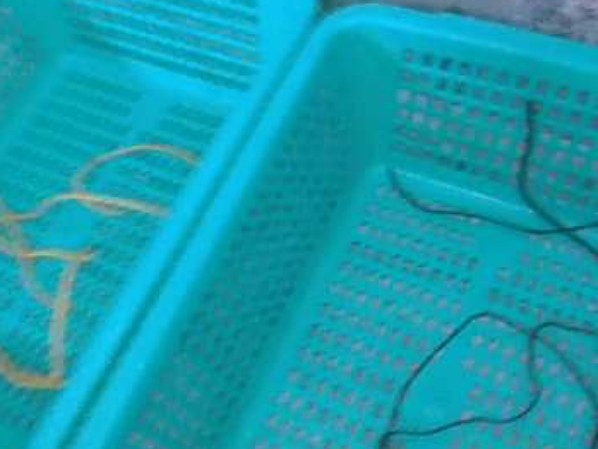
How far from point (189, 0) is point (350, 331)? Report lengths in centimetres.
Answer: Just about 23.9 centimeters.
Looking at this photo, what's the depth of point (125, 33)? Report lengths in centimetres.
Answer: 49.8 centimeters from the camera.
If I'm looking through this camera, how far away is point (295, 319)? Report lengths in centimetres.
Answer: Estimated at 40.1 centimeters.
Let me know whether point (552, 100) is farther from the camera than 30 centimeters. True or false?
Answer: true
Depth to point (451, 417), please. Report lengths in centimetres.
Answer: About 36.7 centimeters.
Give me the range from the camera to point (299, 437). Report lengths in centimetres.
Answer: That's 37.2 centimeters.
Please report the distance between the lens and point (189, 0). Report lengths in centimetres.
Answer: It's 44.8 centimeters away.
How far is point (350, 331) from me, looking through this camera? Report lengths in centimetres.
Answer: Its depth is about 39.9 centimeters.
